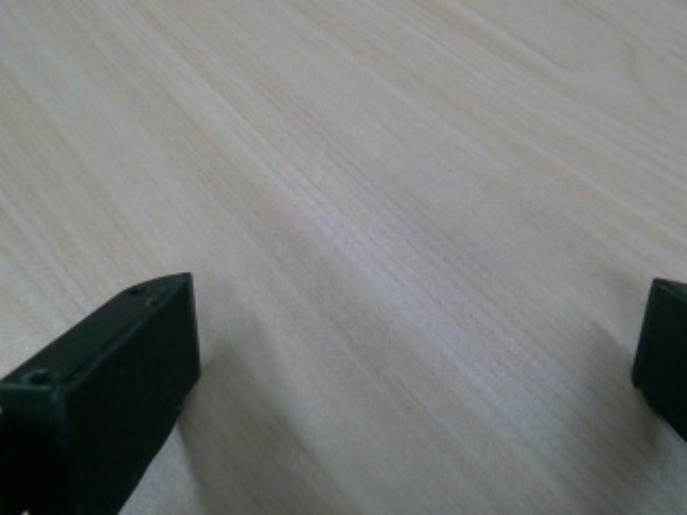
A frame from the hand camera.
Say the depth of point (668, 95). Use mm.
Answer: Approximately 129 millimeters
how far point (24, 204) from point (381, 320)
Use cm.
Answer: Approximately 9.5 centimeters
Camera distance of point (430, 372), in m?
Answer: Approximately 0.097 meters
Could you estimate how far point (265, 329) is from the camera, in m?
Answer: Approximately 0.103 meters
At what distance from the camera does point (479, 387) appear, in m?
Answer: Approximately 0.095 meters
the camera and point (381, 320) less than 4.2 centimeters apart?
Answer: No
